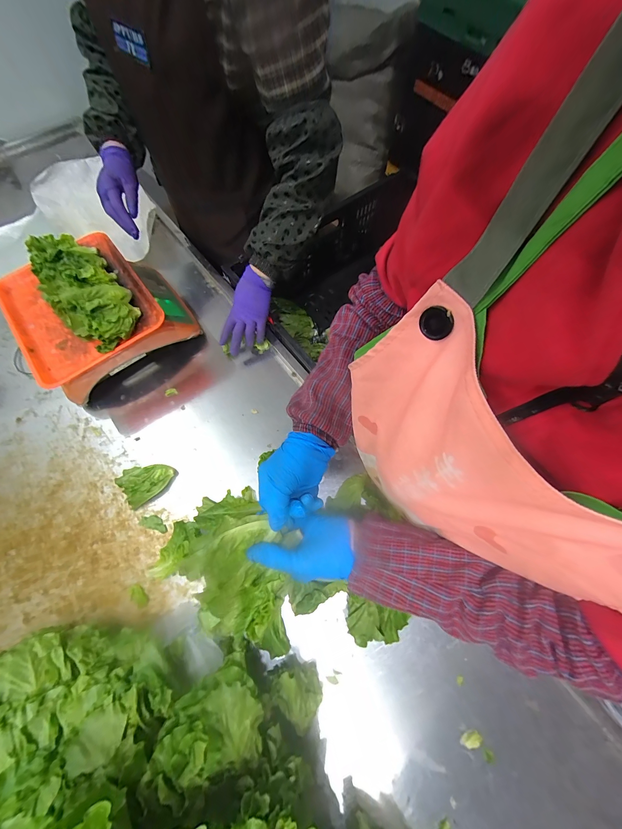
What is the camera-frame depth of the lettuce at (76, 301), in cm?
51.0
